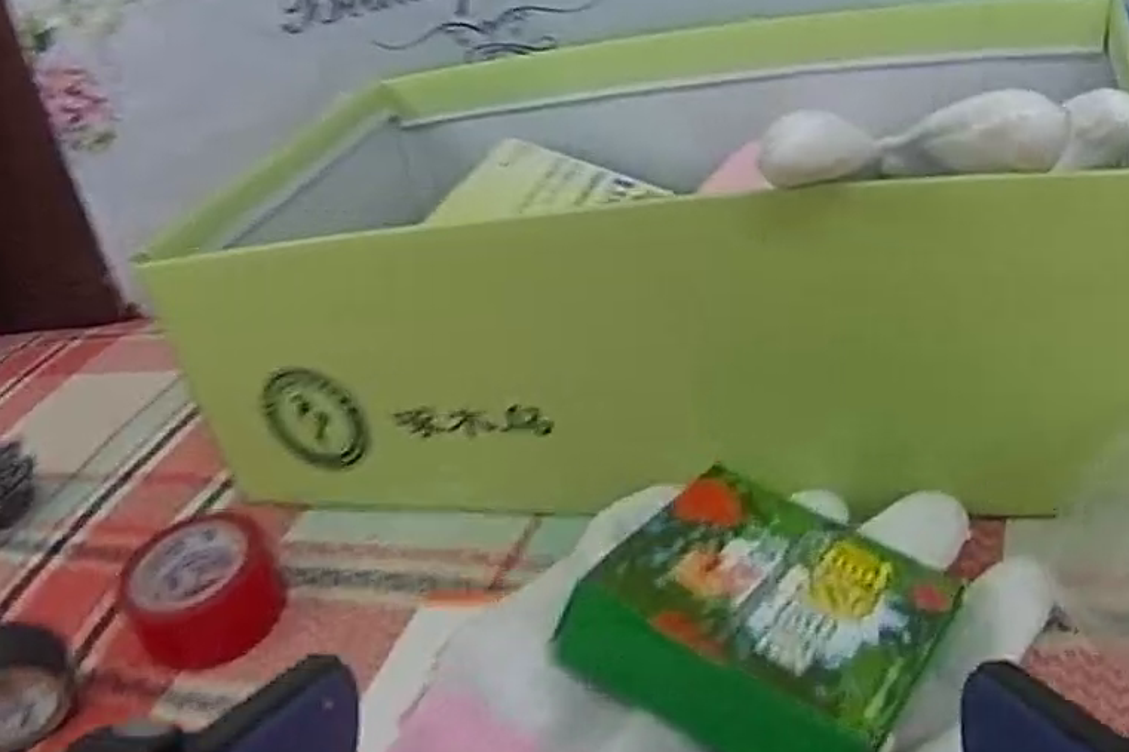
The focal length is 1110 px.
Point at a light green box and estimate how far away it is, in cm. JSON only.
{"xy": [696, 359], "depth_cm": 25.6}
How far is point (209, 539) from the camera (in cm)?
29.2
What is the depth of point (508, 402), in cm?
28.2
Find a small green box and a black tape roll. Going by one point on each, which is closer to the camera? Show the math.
Small green box: pixel (755, 631), depth ≈ 19.3 cm
Black tape roll: pixel (8, 690), depth ≈ 25.4 cm
Depths: 19.3 < 25.4
Closer to the camera: small green box
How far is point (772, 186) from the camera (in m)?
0.23
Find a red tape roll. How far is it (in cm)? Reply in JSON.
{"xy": [202, 595], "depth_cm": 27.2}
